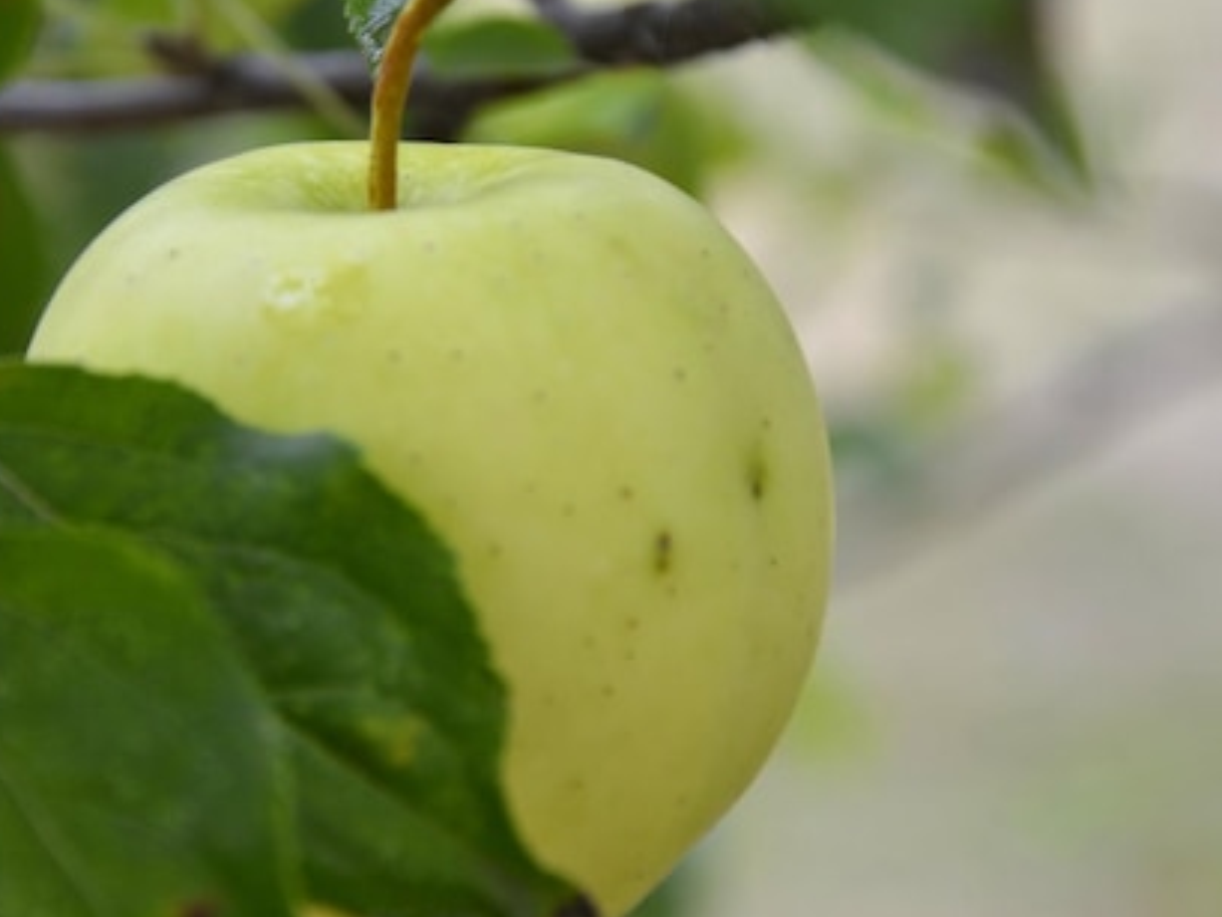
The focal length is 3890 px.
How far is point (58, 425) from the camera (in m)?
0.32
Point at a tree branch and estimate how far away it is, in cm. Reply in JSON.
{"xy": [222, 94], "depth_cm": 48.8}
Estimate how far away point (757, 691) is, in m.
0.34
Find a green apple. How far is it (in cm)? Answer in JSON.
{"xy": [521, 461], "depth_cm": 31.5}
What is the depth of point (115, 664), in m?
0.30
